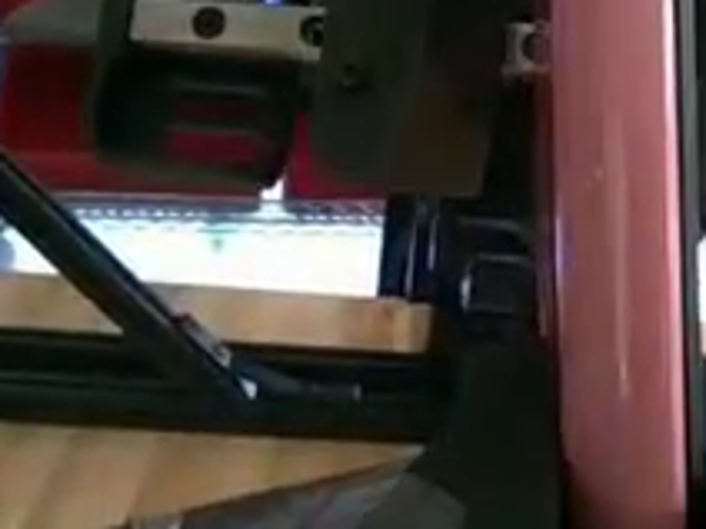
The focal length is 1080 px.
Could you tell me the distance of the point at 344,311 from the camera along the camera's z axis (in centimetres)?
75.0

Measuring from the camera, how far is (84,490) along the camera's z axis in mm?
566

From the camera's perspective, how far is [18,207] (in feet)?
1.926

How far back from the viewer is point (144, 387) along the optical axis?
627 mm

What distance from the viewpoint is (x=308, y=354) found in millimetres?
677

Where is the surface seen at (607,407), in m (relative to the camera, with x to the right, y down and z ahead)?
(0.019, 0.011, 0.078)

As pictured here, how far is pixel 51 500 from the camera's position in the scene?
557 millimetres

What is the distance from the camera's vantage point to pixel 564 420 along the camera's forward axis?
0.080 metres

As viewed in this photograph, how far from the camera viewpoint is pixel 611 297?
0.257ft

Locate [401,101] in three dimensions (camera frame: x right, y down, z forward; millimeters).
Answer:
(9, -27, 173)

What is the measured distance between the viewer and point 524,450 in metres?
0.078
